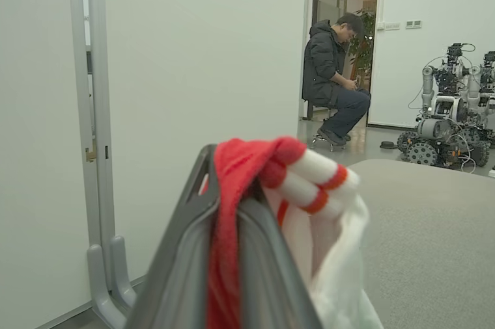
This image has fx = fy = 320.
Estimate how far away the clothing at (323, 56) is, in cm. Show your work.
Physical size ≈ 72.1 cm
Endpoints: (318, 105), (328, 22)
Size in pixels = √((328 − 318)² + (105 − 22)²) = 84 px
Distance = focal length × physical size / size in pixels = 320 × 72.1 / 84 = 274.7 cm
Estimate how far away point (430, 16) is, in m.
3.378
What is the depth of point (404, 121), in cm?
363.0
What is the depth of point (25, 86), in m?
0.686
